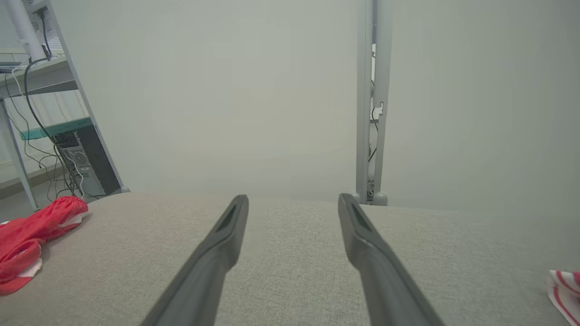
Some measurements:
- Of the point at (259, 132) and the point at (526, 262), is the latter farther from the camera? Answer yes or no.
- No.
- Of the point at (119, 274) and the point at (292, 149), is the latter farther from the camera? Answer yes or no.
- Yes.
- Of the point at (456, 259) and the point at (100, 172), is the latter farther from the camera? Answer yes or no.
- Yes.
